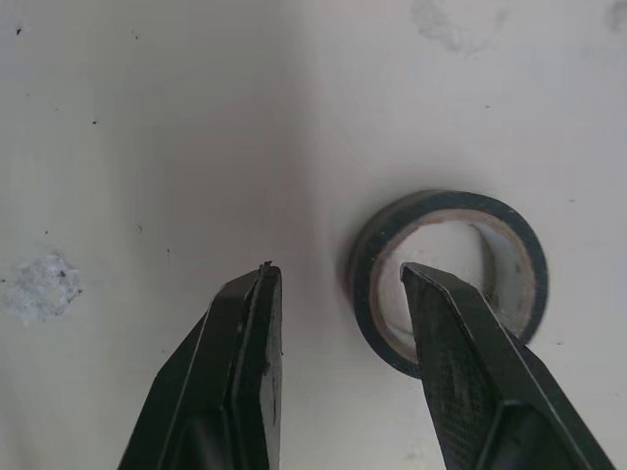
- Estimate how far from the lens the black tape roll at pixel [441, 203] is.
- Roughly 4.0 inches.
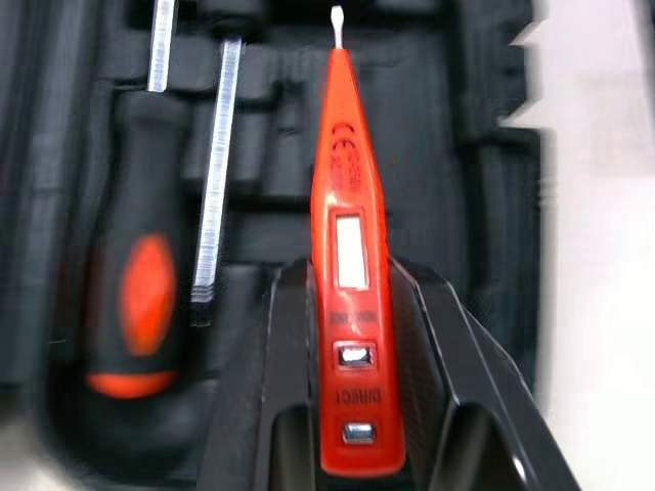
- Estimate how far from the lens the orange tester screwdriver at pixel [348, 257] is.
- Roughly 3.6 inches.
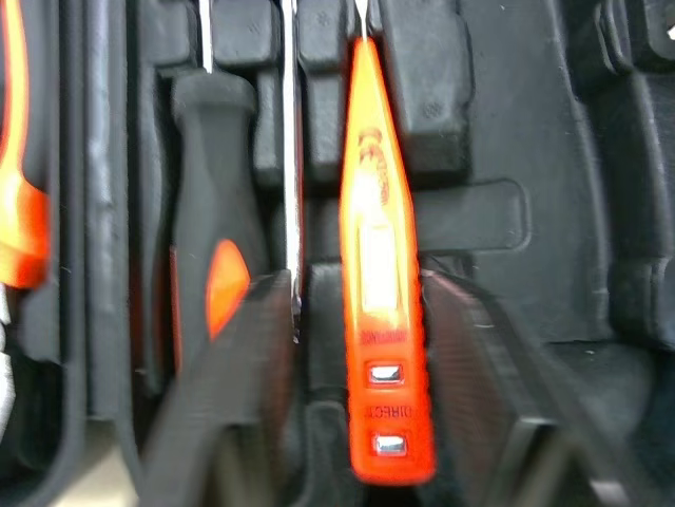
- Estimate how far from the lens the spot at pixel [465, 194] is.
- Roughly 4.7 inches.
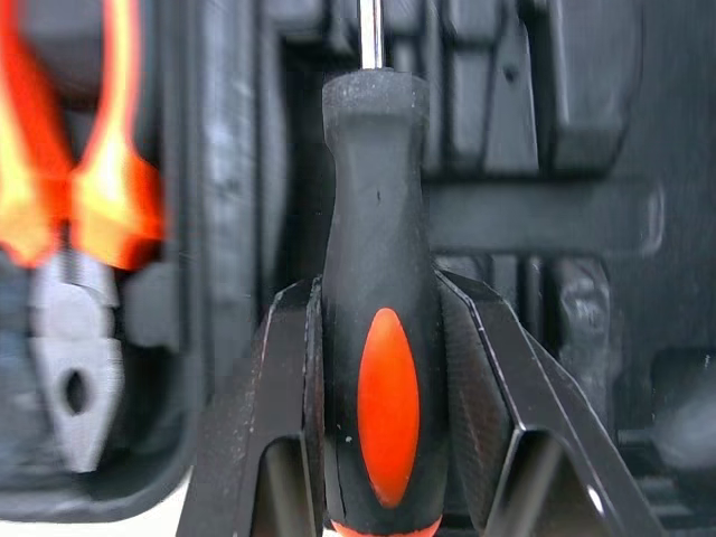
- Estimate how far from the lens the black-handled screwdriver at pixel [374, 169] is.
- Roughly 3.2 inches.
